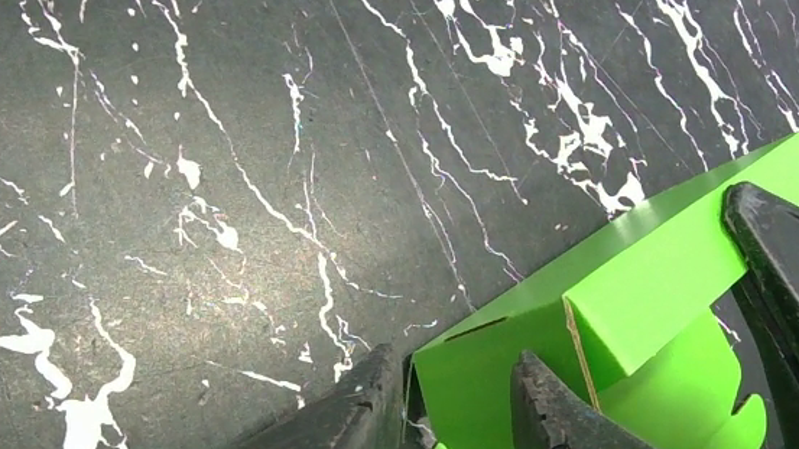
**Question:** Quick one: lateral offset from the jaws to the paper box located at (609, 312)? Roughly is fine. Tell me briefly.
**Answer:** Around 4 cm to the right.

